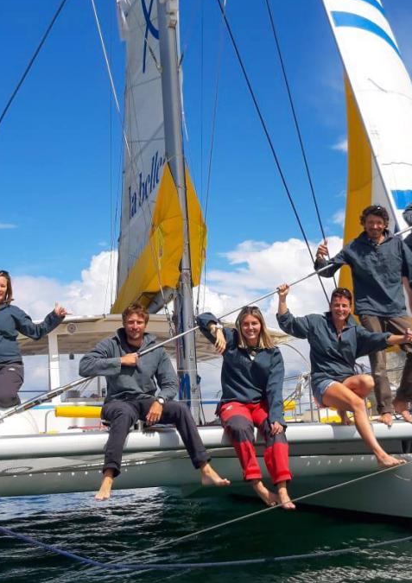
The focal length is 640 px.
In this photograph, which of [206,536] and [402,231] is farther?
[206,536]

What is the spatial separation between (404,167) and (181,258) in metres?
2.57

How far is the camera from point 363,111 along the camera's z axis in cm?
700

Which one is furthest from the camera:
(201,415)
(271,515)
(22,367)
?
(271,515)

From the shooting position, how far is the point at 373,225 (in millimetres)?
4917

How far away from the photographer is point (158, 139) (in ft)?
29.5

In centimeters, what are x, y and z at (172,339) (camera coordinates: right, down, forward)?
(-23, 33, 450)

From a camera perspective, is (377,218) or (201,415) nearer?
(377,218)

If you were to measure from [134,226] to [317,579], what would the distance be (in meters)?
5.91

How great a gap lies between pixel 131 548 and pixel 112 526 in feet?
5.19

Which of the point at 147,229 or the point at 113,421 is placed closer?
the point at 113,421

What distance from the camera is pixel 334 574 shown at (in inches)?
197

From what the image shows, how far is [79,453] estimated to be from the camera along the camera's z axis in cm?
405

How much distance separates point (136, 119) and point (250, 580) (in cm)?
713

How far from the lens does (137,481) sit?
5608 mm

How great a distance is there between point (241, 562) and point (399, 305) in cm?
219

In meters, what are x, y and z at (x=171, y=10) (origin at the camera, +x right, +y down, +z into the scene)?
(-0.41, -3.34, 7.67)

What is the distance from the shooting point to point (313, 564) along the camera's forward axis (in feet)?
17.6

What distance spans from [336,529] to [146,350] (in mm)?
3759

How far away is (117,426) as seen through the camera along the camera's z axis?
406 cm

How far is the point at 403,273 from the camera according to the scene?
16.6ft

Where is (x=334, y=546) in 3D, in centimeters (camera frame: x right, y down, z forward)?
(121, 240, 605)

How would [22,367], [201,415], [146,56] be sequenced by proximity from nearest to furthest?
[22,367] < [201,415] < [146,56]
